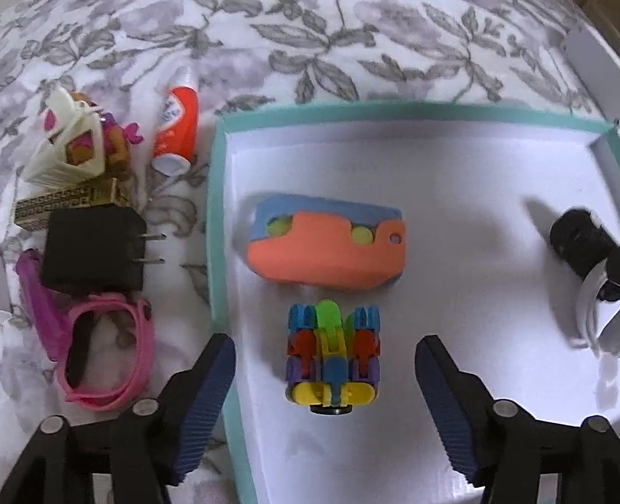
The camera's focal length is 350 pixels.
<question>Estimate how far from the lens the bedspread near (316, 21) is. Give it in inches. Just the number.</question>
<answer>8.9</answer>
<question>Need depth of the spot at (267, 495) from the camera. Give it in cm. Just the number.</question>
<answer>13.4</answer>
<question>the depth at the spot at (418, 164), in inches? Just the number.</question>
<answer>7.4</answer>
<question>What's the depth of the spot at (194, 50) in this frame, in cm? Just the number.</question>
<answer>21.1</answer>
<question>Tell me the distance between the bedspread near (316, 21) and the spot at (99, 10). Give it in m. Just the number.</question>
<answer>0.232</answer>
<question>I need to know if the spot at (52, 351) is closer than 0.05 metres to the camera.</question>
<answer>Nope.</answer>
